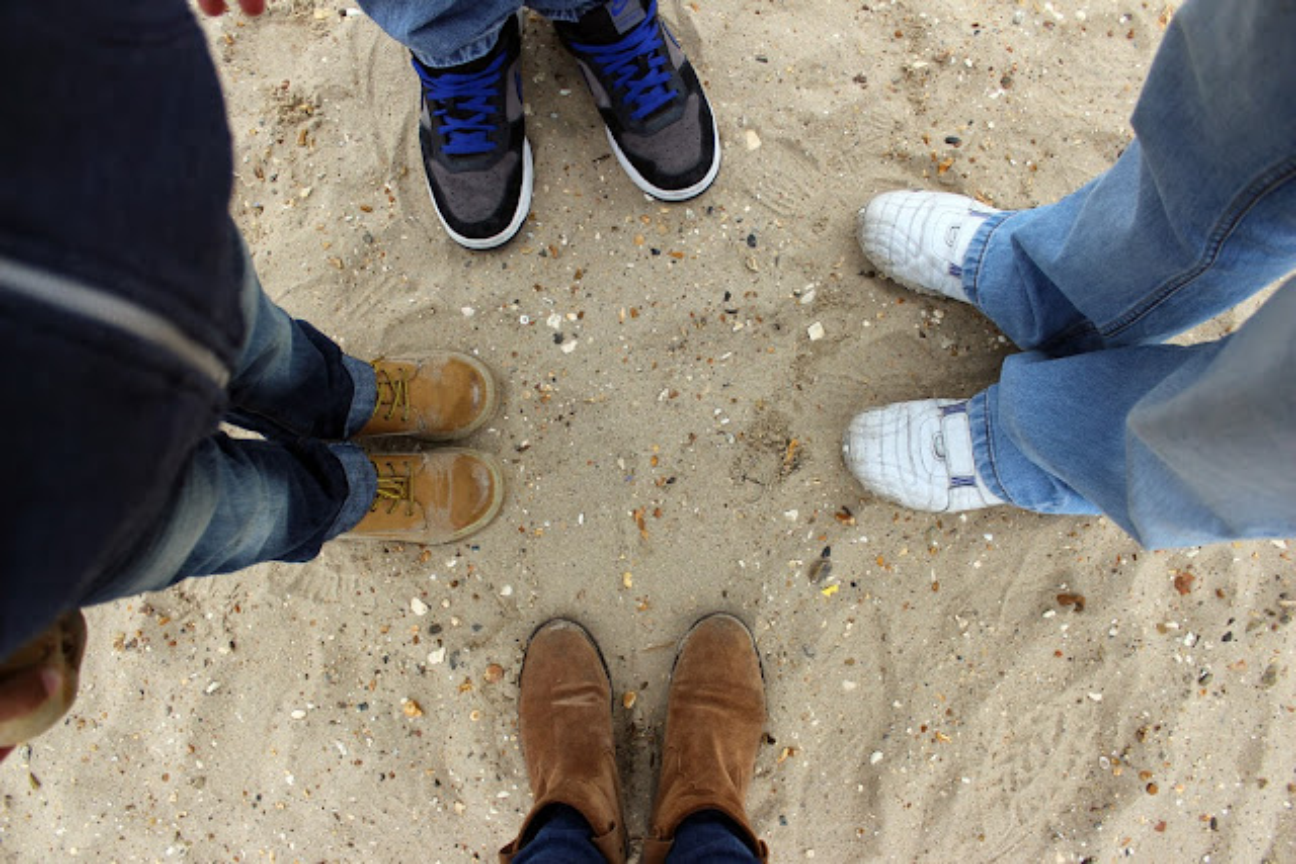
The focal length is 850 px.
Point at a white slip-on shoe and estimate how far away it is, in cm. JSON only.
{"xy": [918, 456], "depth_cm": 83.1}
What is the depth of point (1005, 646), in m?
0.877
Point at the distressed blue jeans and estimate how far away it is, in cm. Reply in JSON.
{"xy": [274, 466], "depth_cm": 66.5}
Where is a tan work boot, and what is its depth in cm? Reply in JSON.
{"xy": [432, 496], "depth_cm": 84.1}
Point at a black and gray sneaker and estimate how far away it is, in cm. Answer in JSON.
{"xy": [478, 144], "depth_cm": 86.3}
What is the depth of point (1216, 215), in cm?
54.4
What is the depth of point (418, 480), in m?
0.839
